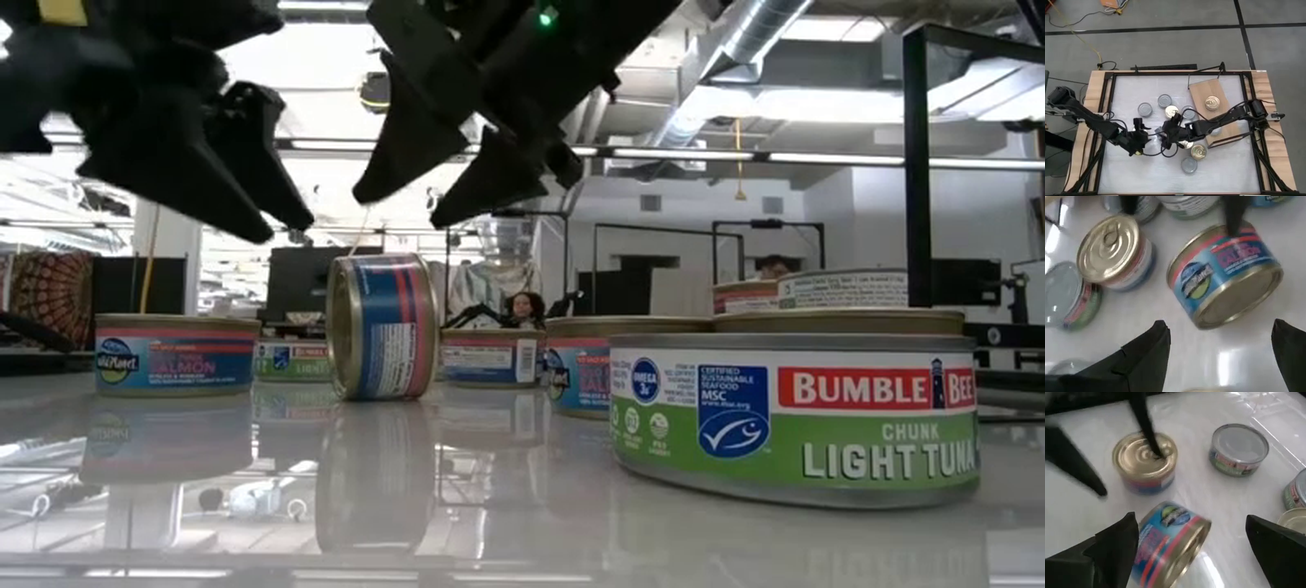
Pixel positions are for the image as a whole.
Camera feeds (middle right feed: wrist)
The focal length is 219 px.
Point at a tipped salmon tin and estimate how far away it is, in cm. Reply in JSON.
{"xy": [1224, 275], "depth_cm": 14.0}
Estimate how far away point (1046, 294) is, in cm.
27.9
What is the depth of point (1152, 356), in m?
0.08
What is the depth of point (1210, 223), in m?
0.27
